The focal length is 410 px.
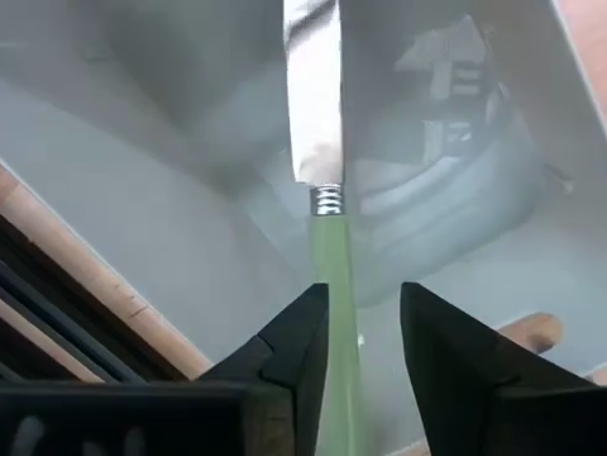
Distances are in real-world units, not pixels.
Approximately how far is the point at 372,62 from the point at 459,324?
118 mm

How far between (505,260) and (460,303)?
0.101 ft

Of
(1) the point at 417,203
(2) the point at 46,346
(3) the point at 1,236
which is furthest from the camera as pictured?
(2) the point at 46,346

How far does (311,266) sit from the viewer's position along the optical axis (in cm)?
20.0

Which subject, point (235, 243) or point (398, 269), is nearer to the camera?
point (235, 243)

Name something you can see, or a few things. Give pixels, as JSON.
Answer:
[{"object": "knife", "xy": [314, 114]}]

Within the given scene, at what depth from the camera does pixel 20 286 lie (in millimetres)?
206

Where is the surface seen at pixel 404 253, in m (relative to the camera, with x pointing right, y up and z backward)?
(0.049, -0.013, -0.195)

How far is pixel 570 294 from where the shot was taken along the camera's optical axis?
0.143 m

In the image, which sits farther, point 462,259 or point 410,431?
point 462,259

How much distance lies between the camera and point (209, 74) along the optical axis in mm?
163

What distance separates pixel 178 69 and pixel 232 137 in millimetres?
32

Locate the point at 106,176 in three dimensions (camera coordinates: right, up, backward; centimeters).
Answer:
(-6.1, 1.6, -13.2)

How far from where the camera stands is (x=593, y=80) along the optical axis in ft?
0.513

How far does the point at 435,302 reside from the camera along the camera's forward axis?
0.090 metres

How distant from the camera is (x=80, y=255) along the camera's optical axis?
0.703 ft

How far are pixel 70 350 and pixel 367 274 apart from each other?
0.159 m

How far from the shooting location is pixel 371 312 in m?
0.209
